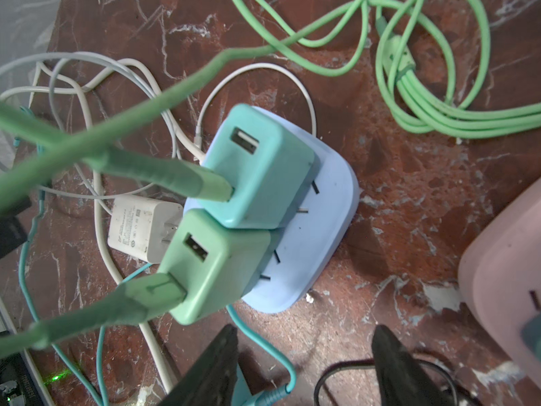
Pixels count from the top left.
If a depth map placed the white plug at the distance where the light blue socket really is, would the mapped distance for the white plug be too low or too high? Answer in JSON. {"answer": "too low"}
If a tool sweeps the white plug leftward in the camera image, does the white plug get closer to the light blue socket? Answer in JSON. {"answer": "no"}
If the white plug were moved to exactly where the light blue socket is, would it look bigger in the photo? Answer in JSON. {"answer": "yes"}
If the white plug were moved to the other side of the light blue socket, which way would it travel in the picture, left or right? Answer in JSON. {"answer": "right"}
